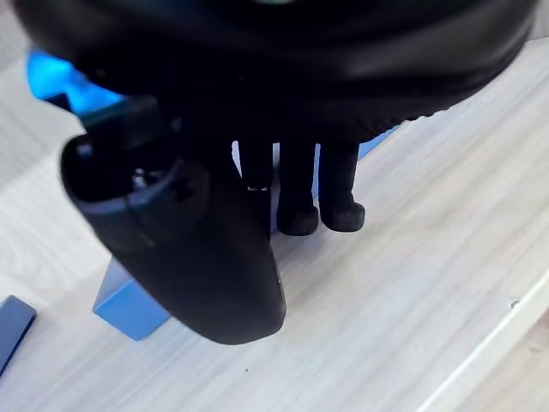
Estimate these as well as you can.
The extra depth of pixel column 64, row 278 over pixel column 437, row 39 is 11 inches.
In the real scene, pixel column 485, row 318 and pixel column 437, row 39 are separated by 3 inches, point to point.
Pixel column 16, row 155 lies at a distance from pixel column 259, row 294 of about 14 inches.
As the crow flies, pixel column 64, row 278 to pixel column 179, row 244 is 15 inches.
From the lens, pixel column 179, row 244 is about 2 inches away.
From the viewpoint of this photo, pixel column 75, row 93 is 2 inches away.
The depth of pixel column 485, row 318 is 3 inches.
Pixel column 259, row 294 has a depth from the camera of 3 inches.
